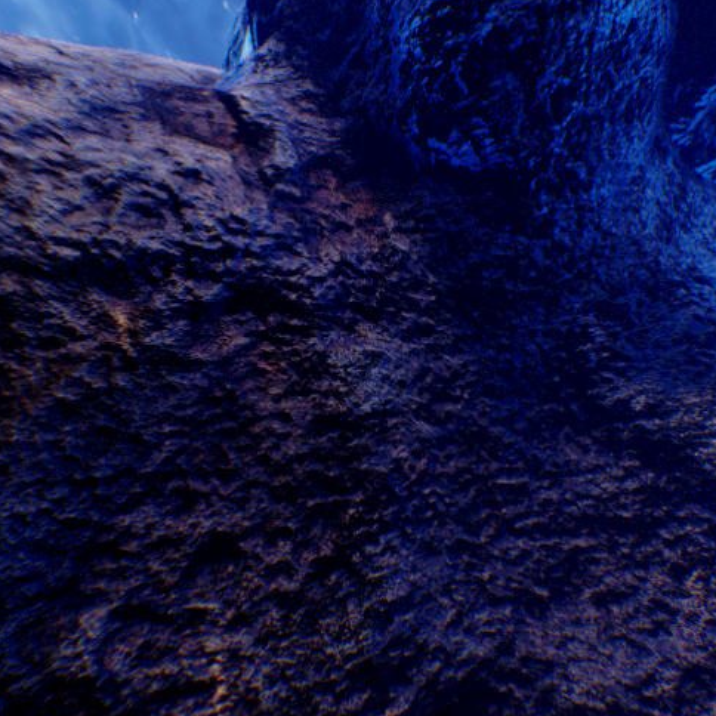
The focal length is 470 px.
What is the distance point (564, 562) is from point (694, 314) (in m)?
1.58

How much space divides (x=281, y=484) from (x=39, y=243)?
1281 millimetres

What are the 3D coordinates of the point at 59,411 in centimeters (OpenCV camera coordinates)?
(-95, 17, 153)

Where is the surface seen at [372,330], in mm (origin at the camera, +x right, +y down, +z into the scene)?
(71, -143, 2343)

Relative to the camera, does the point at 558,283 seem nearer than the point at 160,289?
No

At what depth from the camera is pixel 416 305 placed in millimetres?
2443

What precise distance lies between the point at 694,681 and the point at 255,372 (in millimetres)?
2435

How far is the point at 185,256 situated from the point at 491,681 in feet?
7.54

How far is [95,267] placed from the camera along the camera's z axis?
1.70 metres

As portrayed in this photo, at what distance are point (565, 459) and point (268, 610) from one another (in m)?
1.72

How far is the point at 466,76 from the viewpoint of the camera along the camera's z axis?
2119mm

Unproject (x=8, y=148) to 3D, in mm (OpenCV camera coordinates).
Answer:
(-1200, -722, 1592)

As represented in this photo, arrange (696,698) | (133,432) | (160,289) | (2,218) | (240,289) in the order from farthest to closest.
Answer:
(696,698)
(240,289)
(160,289)
(133,432)
(2,218)

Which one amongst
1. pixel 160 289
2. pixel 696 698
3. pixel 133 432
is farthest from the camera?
pixel 696 698

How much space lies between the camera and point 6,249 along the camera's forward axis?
1.46 m

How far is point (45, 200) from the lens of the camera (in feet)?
5.26

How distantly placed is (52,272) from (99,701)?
1.38 m

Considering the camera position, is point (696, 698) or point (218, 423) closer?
point (218, 423)

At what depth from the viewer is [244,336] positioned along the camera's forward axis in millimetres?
2052

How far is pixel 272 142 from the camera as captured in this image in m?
2.45

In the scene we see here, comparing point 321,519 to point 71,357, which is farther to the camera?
point 321,519

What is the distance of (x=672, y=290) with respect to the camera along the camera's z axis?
2716 millimetres

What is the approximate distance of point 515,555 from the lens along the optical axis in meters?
2.48
